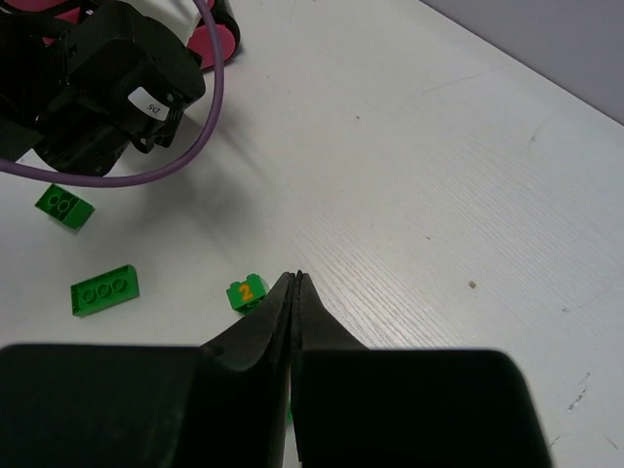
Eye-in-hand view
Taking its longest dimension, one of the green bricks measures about 6.8 centimetres.
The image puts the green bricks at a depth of 37.4 centimetres.
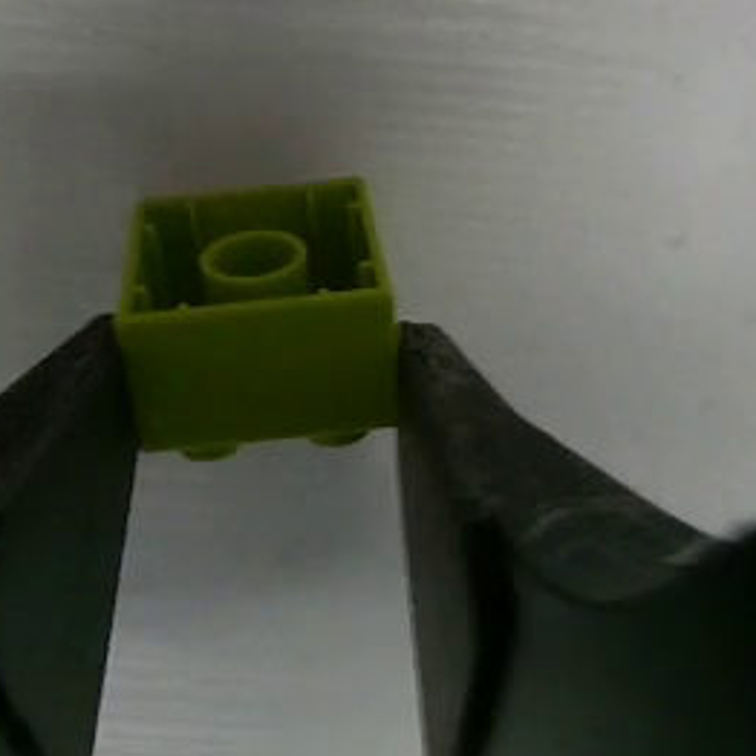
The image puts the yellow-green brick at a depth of 13.0 centimetres.
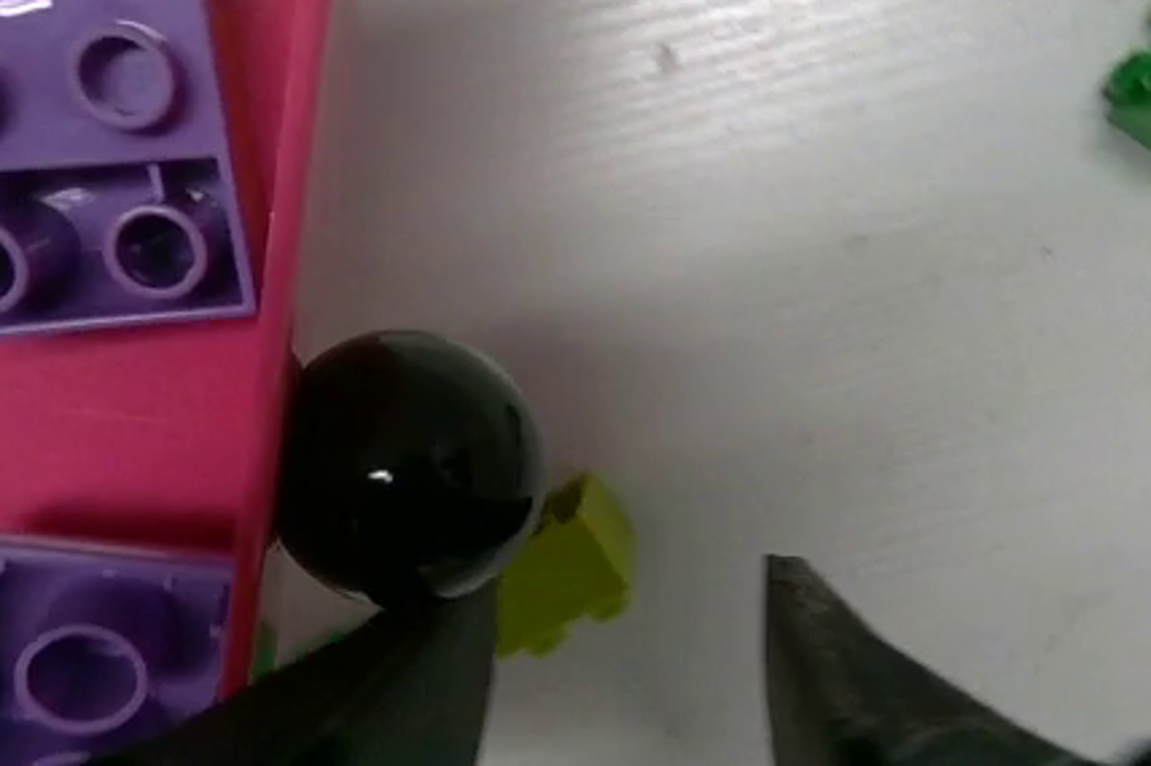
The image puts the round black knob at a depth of 10.5 centimetres.
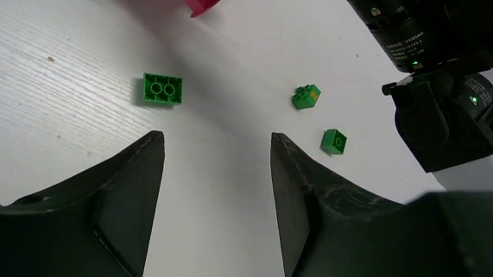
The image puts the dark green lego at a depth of 39.5 centimetres.
